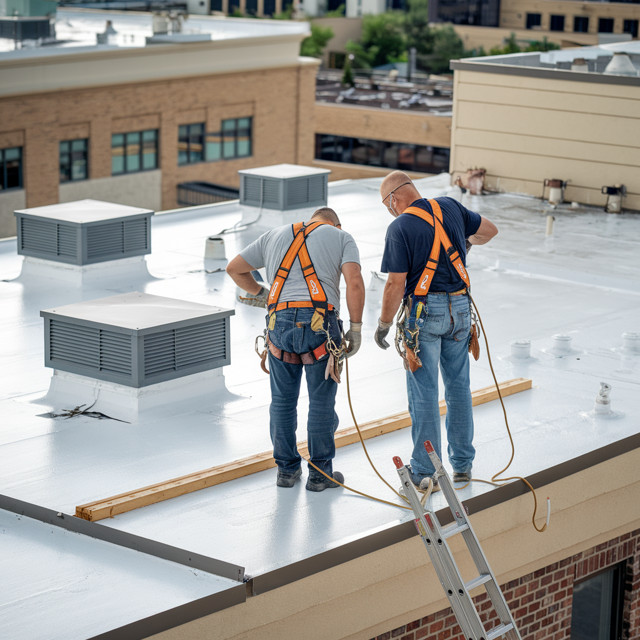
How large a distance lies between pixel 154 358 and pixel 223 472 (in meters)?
1.97

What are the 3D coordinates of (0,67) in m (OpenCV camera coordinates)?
(-11.18, -8.86, 36.53)

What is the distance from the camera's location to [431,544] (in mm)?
6031

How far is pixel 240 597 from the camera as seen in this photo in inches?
239

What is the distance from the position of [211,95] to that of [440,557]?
40.9m

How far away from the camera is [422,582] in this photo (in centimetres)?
730

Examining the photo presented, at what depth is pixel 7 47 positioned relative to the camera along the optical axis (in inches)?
1638

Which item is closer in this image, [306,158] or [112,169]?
[112,169]

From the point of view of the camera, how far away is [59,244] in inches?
543

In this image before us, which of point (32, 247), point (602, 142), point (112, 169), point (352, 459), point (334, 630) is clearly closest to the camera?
point (334, 630)

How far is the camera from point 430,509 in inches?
276

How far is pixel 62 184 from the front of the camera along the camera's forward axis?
39.7 meters

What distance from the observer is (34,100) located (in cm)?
3806

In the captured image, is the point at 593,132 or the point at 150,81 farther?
the point at 150,81

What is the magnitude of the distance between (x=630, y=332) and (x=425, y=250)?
518cm

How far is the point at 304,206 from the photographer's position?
686 inches

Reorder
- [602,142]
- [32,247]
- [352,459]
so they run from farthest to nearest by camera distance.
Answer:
1. [602,142]
2. [32,247]
3. [352,459]

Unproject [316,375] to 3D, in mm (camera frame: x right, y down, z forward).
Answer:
(-23, 377, 7035)

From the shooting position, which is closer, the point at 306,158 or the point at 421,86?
the point at 306,158

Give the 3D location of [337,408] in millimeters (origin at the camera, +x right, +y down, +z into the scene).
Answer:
(159, 788, 9297)

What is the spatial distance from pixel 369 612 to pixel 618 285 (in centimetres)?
838

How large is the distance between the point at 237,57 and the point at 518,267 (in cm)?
3304

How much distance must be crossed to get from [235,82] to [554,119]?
2801 centimetres
